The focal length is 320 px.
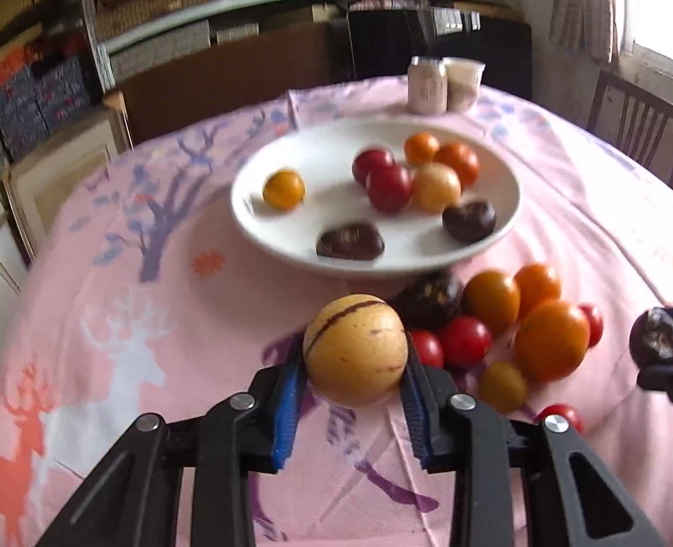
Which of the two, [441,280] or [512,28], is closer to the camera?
[441,280]

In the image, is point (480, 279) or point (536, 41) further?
point (536, 41)

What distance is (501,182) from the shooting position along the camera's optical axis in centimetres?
25.4

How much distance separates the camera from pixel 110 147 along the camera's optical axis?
0.857 metres

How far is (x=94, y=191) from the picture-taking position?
41.2cm

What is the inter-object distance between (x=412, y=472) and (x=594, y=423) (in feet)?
0.370

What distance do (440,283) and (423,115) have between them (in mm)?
385

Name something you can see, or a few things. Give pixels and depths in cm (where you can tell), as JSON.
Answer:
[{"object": "pale yellow round fruit", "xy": [356, 348], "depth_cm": 9.2}, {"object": "pink tablecloth", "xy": [150, 286], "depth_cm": 24.2}, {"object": "white plate", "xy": [272, 229]}]

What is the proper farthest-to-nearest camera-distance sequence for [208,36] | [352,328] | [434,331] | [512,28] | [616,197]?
[512,28]
[208,36]
[616,197]
[434,331]
[352,328]

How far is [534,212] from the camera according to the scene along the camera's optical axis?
260 millimetres

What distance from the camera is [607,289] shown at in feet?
0.604

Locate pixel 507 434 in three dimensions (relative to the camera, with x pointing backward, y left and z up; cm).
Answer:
(-6.7, -4.4, -4.3)

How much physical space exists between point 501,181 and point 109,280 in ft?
1.256

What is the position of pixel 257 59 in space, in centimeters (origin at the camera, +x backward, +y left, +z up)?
(-92.7, 29.5, 76.4)

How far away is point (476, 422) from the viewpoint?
0.068 meters

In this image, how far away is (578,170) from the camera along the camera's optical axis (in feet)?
0.981

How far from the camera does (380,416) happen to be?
15.7 cm

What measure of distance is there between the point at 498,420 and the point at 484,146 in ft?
0.985
